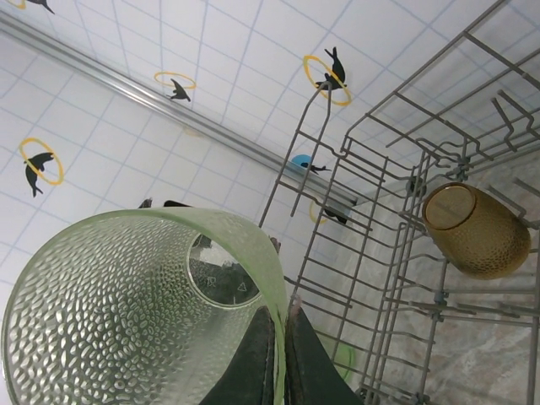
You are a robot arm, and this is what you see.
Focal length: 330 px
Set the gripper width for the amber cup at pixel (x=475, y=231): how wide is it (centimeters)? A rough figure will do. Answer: Best guess: 7 centimeters.
